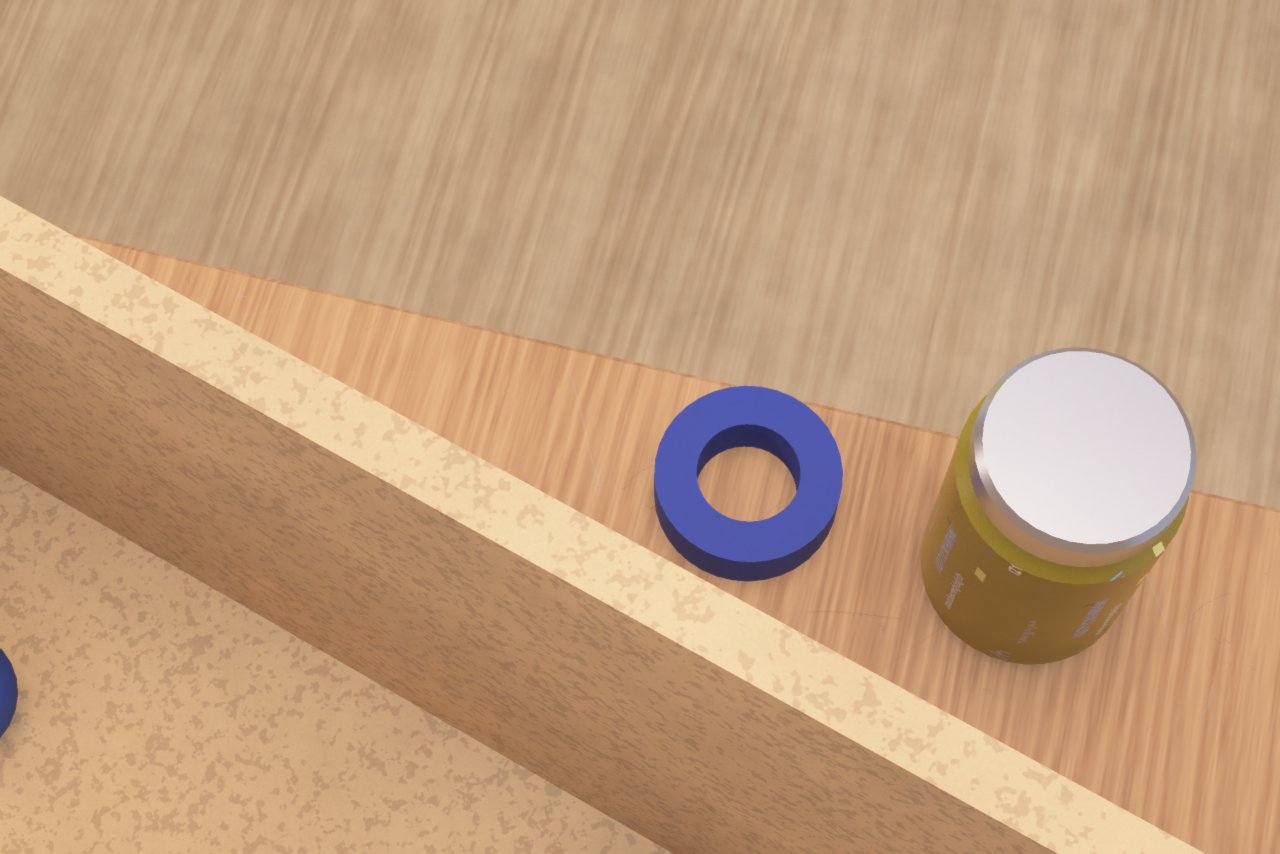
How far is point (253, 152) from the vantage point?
1.52m

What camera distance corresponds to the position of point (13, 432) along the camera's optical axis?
601 millimetres

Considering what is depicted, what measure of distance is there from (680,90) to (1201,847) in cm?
100.1

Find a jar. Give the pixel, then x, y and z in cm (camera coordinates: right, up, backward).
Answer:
[1056,504], at (10.9, -2.0, -54.7)

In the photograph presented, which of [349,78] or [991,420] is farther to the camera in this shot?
[349,78]

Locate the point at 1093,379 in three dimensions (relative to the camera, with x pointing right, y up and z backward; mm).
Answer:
(121, 13, -560)

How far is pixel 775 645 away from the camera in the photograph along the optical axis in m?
0.41

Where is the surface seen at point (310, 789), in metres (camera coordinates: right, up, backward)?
(-0.098, -0.108, -0.622)

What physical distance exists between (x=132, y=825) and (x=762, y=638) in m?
0.28

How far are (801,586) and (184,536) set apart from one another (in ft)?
0.62

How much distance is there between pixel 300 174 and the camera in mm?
1513

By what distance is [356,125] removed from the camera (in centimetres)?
152.8

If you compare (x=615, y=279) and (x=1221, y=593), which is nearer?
(x=1221, y=593)

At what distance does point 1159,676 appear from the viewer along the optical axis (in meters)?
0.64

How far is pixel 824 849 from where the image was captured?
502 mm

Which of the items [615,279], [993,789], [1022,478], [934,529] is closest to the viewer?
[993,789]

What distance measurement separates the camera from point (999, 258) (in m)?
1.49

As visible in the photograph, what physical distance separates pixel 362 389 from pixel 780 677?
0.29 m
